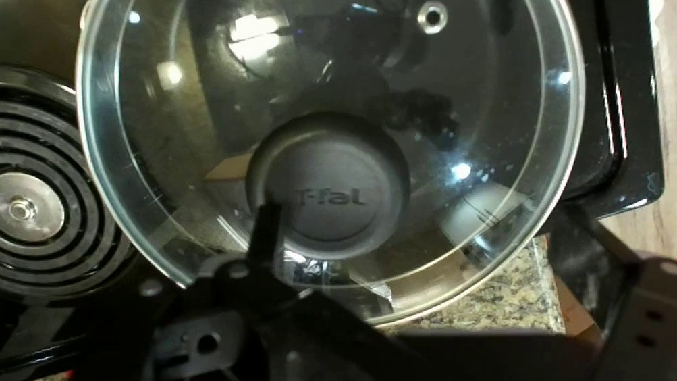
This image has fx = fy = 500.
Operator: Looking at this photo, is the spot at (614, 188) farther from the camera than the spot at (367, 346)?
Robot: Yes.
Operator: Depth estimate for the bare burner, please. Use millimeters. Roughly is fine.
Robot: That's 326 mm.
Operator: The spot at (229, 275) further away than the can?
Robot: This photo doesn't show any can.
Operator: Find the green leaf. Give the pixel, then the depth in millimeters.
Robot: I can't answer that: there isn't a green leaf in the photo.
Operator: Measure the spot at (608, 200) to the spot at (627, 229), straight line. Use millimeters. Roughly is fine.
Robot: Looks like 1334 mm.
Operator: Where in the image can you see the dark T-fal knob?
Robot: (331, 191)
